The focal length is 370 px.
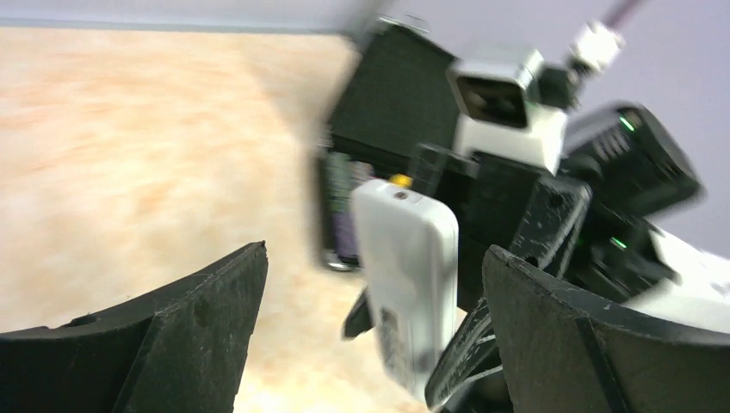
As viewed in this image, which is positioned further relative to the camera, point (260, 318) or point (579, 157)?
point (260, 318)

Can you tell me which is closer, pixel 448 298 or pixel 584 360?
pixel 584 360

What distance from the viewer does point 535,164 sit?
209mm

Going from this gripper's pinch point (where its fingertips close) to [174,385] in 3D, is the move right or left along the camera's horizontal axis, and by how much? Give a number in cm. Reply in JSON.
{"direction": "left", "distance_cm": 4.4}

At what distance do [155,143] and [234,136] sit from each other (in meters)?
0.109

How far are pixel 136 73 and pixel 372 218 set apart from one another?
0.495 m

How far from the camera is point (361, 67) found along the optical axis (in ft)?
1.835

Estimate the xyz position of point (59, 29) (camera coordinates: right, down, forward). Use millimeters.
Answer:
(-389, -221, 460)

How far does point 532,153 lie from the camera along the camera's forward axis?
207 mm

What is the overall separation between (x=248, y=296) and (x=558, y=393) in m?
0.098

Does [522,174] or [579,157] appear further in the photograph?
[579,157]

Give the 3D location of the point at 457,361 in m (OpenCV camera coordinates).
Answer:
(0.040, 0.072, 0.173)

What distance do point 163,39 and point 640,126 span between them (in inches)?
23.88

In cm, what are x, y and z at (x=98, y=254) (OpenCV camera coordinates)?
(-28.4, 5.0, 38.4)

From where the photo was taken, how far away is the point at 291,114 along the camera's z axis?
2.091 ft

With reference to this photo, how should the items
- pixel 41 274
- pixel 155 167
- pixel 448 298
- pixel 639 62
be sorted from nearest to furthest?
pixel 448 298 → pixel 41 274 → pixel 155 167 → pixel 639 62

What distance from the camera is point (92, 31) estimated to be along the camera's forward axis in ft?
1.593

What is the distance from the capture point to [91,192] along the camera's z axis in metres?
0.404

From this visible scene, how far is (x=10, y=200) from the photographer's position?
0.360 m

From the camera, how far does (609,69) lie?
2.041ft

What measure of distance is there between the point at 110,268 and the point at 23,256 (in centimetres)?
7.0

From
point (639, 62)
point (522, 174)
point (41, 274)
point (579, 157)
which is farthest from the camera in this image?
point (639, 62)

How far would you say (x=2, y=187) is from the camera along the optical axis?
0.361m

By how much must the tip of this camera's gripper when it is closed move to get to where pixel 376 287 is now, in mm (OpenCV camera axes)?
(3, 20, 33)

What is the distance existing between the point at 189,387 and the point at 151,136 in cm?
46.9

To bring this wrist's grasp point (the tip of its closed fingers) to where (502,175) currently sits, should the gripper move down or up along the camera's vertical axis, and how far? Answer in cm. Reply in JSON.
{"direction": "up", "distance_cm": 3.7}

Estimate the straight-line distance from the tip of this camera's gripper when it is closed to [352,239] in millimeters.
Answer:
399
